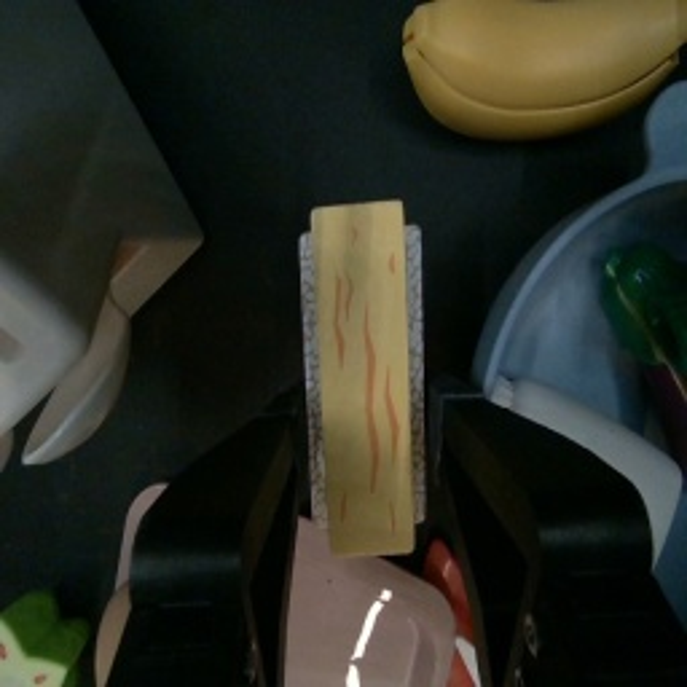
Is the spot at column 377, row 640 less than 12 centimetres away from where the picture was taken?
No

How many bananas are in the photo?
One

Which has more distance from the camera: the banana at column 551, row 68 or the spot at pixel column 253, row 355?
The spot at pixel column 253, row 355

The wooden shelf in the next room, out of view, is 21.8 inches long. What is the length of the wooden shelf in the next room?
21.8 inches

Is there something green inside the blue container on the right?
Yes, there is a green object inside the blue container.

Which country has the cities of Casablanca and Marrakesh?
Morocco

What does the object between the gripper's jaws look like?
A yellow block with orange-red streaks

